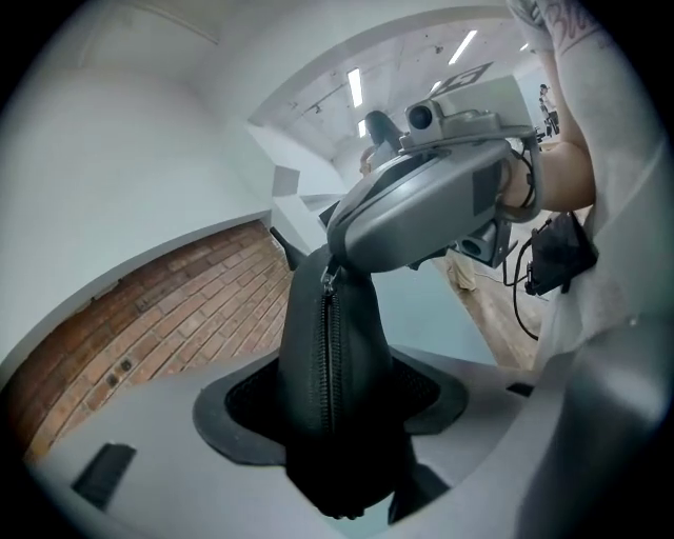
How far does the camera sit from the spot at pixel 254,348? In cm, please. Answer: Roughly 65.5 centimetres
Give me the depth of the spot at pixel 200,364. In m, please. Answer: Roughly 0.439 metres
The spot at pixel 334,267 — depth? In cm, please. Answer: Roughly 8.1 centimetres
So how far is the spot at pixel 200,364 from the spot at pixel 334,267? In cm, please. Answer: Roughly 72.3 centimetres
